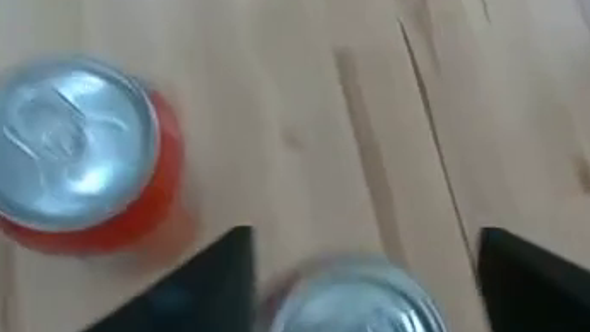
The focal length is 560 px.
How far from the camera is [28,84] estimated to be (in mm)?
172

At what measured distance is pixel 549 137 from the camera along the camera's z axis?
0.31 meters

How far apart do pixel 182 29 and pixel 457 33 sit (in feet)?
0.52

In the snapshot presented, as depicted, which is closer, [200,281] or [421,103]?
[200,281]

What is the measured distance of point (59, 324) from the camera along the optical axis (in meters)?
0.27

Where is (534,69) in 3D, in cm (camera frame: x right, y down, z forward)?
(14.3, -5.8, 32.2)

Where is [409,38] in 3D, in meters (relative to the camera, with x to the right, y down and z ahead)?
(0.067, -0.074, 0.319)

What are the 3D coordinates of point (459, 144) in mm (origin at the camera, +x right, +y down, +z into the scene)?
(92, -12, 306)

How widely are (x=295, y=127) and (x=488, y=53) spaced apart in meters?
0.12

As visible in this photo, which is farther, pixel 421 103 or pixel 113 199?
pixel 421 103

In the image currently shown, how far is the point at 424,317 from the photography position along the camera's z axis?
16.4cm

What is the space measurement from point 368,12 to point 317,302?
20.7cm

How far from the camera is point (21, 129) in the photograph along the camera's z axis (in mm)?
168

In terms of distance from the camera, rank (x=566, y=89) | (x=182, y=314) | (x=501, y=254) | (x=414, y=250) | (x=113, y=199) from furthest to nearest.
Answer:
(x=566, y=89), (x=414, y=250), (x=113, y=199), (x=501, y=254), (x=182, y=314)

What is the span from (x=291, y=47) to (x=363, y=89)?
47 millimetres

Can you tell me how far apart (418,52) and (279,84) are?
83 mm

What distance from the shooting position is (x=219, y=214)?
285 millimetres

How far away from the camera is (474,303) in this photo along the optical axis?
0.28 metres

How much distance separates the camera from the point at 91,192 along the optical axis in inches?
6.53

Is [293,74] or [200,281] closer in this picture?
[200,281]

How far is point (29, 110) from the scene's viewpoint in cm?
16.9

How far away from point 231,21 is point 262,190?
0.10m

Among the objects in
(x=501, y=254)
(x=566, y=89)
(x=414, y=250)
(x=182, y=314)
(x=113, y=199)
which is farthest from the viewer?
(x=566, y=89)
